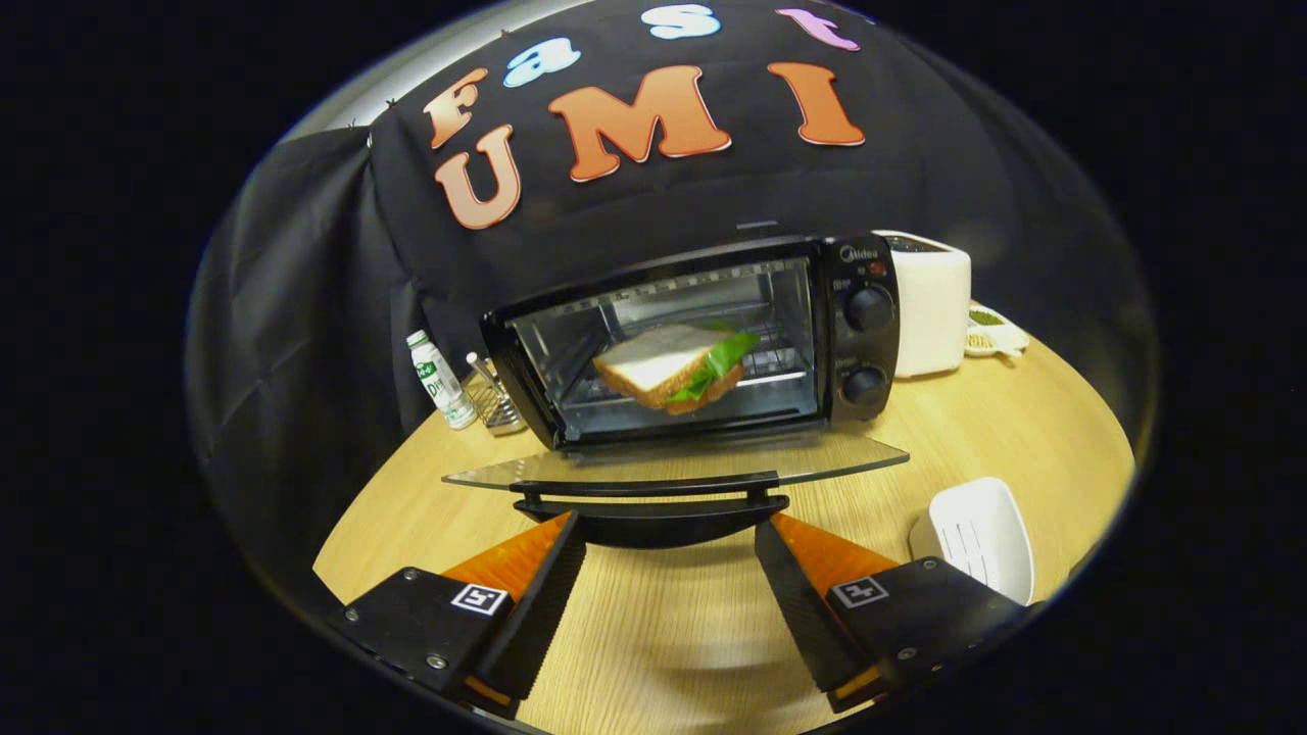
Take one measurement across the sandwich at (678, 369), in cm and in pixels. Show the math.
Actual size ≈ 12.9 cm
Opposite edges: (594, 365), (742, 372)
Apparent size = √((742 − 594)² + (372 − 365)²) = 148 px
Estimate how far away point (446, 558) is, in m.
0.248
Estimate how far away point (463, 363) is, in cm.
88.5
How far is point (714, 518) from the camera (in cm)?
12.9
